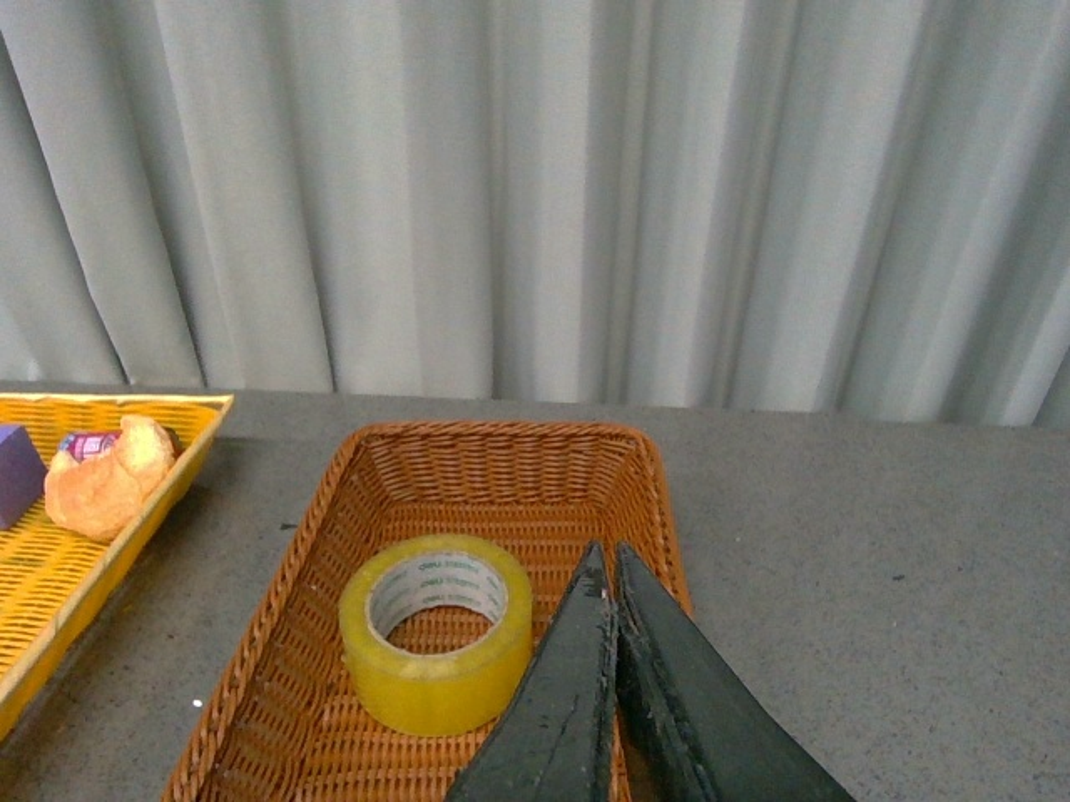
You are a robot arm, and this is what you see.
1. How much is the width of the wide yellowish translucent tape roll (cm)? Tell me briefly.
The wide yellowish translucent tape roll: about 10.2 centimetres.
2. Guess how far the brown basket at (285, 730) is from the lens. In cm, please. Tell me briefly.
About 35.5 centimetres.
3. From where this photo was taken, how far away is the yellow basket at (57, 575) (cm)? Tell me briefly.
47.9 centimetres or so.
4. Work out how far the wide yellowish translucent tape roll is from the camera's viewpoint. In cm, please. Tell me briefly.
Roughly 34.4 centimetres.
